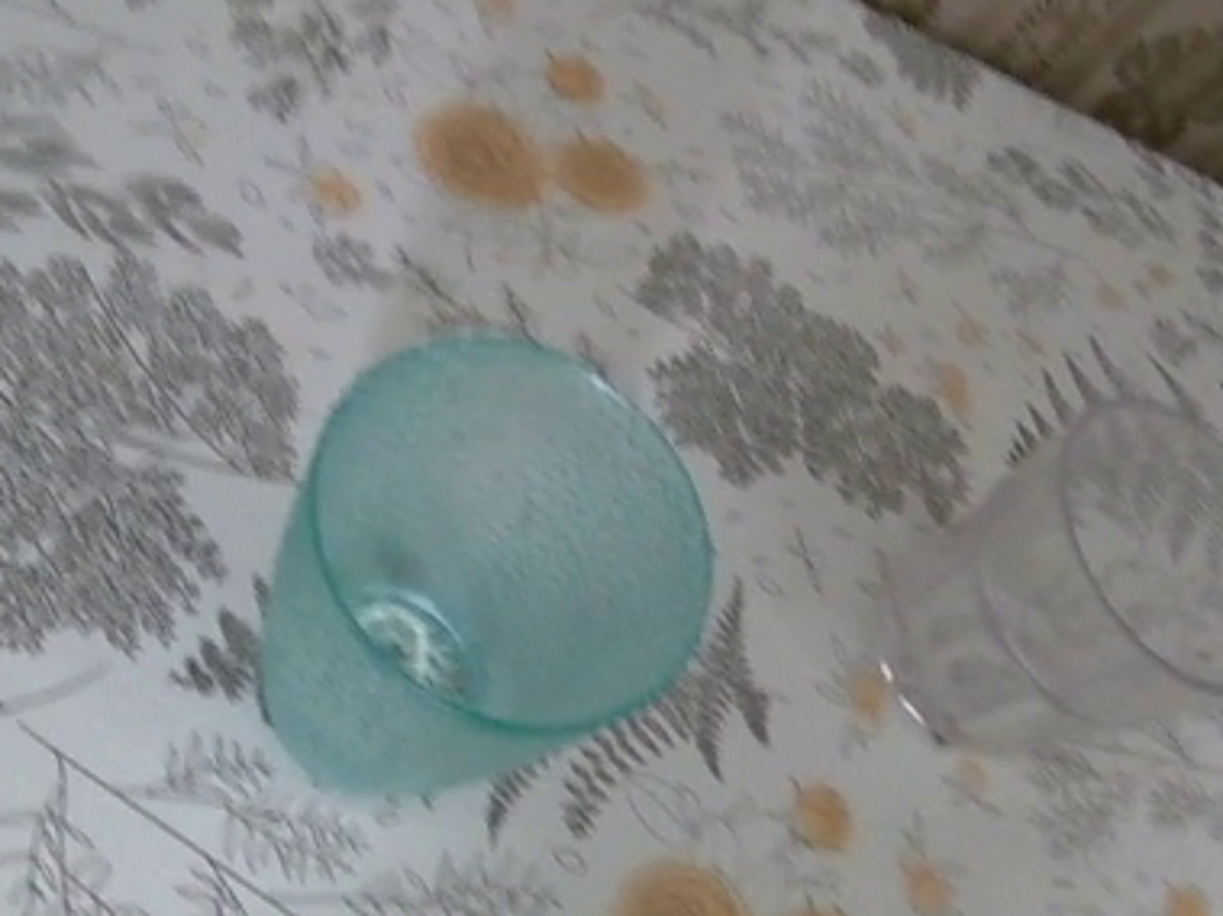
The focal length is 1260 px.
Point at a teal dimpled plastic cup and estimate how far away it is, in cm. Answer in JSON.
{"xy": [488, 588], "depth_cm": 29.8}
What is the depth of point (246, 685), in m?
0.291
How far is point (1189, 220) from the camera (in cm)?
56.0
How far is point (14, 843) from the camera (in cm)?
25.6
